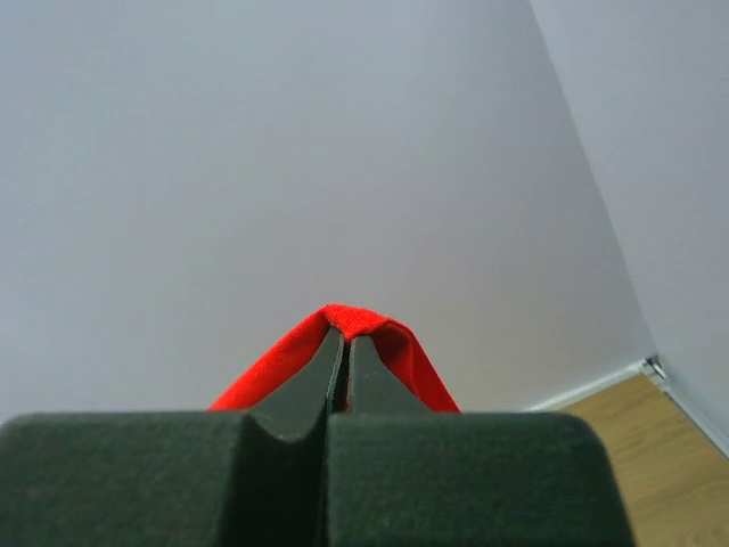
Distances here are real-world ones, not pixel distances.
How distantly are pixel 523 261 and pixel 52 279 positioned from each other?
2.634ft

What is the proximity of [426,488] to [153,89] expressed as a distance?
721 mm

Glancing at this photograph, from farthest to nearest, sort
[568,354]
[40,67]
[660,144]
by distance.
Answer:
[568,354] → [40,67] → [660,144]

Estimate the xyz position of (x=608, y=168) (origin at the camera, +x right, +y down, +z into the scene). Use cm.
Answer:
(35.1, -15.7, 64.6)

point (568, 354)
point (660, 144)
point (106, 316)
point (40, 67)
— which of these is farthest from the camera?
point (568, 354)

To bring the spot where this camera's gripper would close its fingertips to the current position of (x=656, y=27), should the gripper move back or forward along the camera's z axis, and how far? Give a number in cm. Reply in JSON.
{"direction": "forward", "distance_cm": 28.3}

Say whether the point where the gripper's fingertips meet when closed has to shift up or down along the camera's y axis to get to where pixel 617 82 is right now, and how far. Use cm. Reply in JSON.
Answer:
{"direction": "up", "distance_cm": 24.8}

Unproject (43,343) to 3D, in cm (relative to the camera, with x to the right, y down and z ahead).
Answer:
(-59.3, 12.4, 81.0)

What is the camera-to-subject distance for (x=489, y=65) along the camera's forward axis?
0.62 m

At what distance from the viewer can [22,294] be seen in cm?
76.5

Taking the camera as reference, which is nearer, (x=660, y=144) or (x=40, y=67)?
(x=660, y=144)

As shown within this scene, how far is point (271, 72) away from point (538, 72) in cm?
37.4

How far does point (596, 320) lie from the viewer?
81.7cm

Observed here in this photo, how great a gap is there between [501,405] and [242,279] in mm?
565

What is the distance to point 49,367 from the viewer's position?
0.83m

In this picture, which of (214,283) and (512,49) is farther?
(214,283)

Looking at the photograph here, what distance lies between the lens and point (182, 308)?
0.78m

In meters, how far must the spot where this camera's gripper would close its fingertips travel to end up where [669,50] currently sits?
0.48

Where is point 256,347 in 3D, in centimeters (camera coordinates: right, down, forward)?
(-20.3, 13.0, 82.0)

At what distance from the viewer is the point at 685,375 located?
2.518 ft

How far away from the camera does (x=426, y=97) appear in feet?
2.10

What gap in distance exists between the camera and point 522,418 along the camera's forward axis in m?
0.03

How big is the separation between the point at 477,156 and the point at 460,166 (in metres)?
0.03

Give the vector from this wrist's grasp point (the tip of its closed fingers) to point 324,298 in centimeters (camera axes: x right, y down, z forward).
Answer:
(-7.0, 1.9, 63.0)

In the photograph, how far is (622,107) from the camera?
1.764 ft

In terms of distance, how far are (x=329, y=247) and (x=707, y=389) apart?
0.65m
